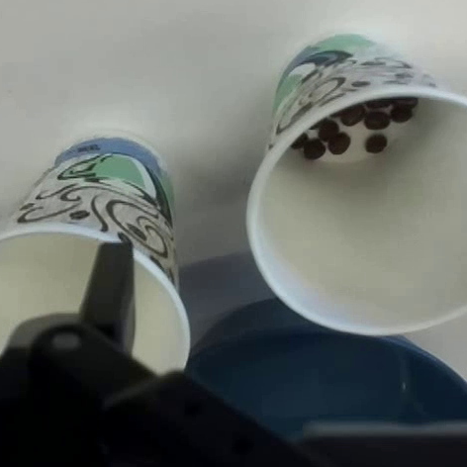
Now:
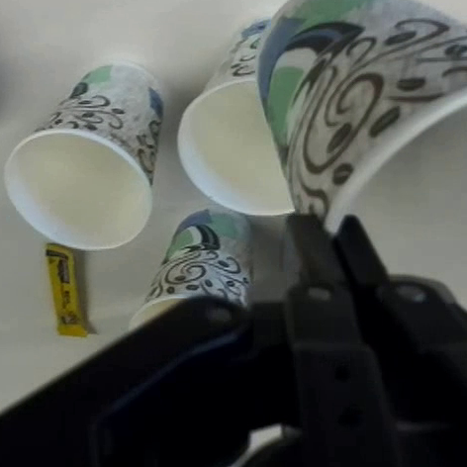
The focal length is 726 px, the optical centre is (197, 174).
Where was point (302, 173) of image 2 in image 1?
moved
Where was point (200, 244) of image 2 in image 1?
hidden
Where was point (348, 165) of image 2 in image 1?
moved
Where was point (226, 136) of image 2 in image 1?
[20, 311]
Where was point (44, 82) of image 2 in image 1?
out of view
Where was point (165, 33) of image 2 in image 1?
out of view
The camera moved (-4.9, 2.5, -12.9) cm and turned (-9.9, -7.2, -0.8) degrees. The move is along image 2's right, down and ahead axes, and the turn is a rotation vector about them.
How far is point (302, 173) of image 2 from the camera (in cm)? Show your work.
Match in image 1: it moved, so can't triangulate
Estimated depth ≈ 18.0 cm
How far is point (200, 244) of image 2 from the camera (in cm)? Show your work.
Match in image 1: hidden, so can't triangulate
Estimated depth ≈ 53.2 cm
